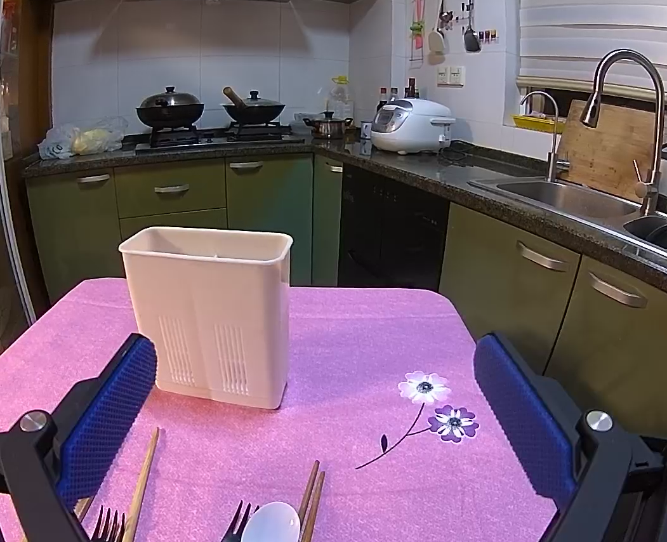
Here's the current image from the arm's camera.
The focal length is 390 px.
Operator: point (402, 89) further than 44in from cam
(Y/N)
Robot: Y
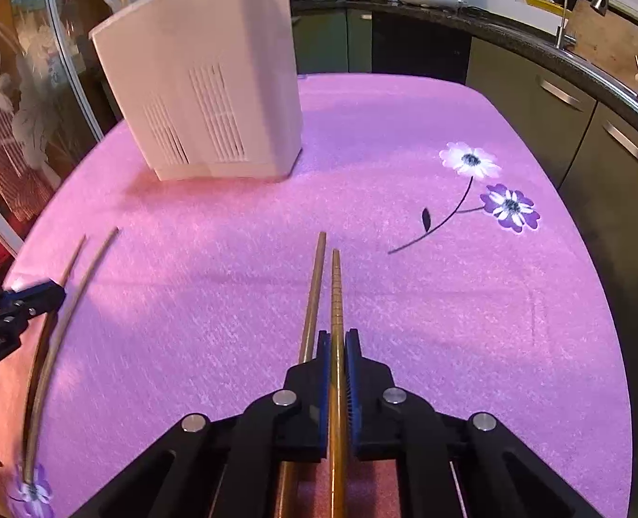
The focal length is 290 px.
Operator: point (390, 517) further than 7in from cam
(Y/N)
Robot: N
